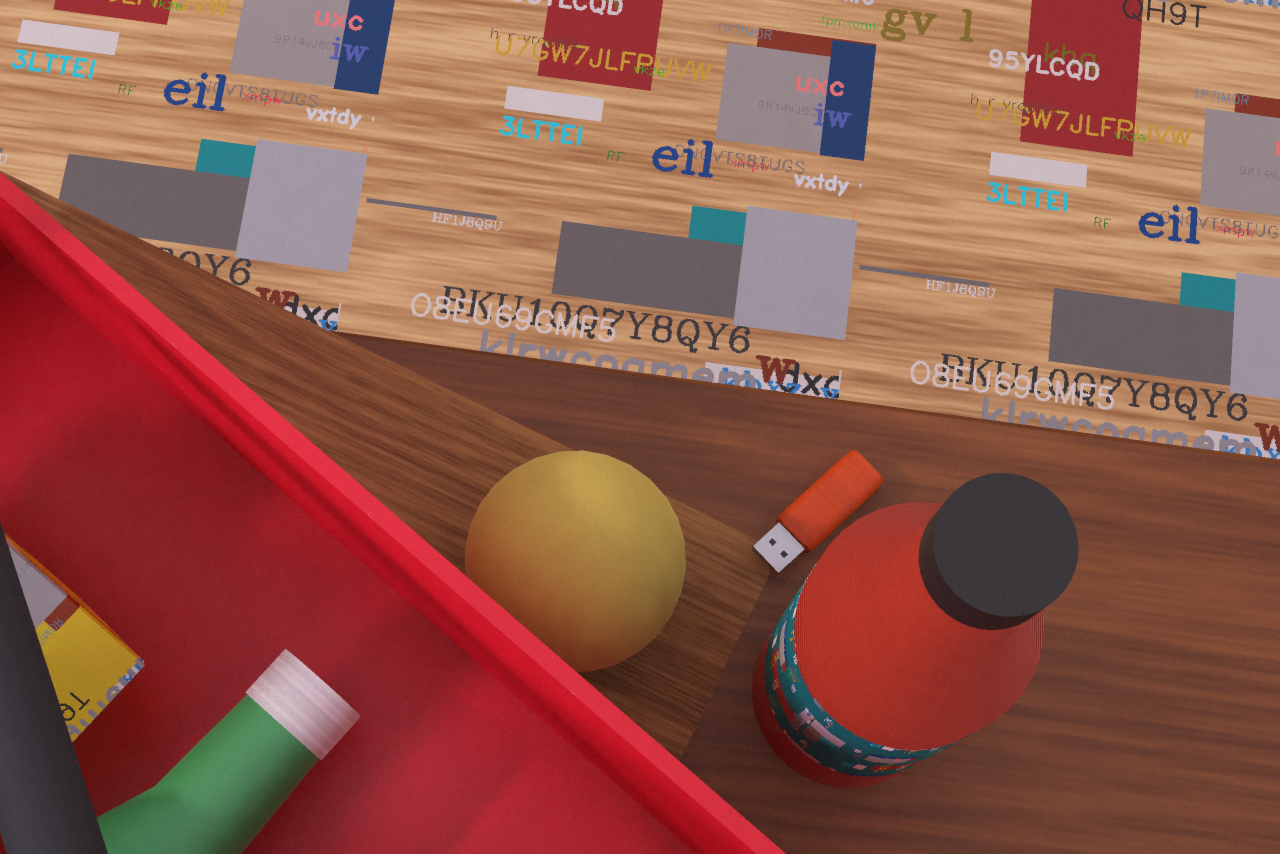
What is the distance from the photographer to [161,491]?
63.9cm

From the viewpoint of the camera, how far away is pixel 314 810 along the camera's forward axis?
2.018 feet

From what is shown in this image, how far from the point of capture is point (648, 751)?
0.51 m

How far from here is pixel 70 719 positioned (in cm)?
56.3

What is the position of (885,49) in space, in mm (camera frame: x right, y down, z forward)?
(167, -257, 1370)

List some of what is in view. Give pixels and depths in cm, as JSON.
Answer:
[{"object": "ball", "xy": [580, 555], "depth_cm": 57.4}, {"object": "bottle", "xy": [914, 630], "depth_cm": 45.2}]

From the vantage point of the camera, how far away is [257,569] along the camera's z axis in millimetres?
633

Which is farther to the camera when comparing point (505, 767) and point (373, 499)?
point (505, 767)

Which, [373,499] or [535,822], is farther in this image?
[535,822]

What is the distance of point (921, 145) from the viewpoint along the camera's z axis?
1353mm

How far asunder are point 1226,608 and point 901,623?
0.23 m

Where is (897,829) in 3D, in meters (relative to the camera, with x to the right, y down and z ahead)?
(0.080, 0.125, 0.624)

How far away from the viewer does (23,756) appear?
1.544 feet

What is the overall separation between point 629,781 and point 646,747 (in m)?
0.08

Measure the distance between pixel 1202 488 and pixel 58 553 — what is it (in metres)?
0.37

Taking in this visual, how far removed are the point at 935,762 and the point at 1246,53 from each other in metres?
0.89

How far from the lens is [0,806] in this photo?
0.47 m

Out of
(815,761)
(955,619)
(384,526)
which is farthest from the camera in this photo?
(815,761)
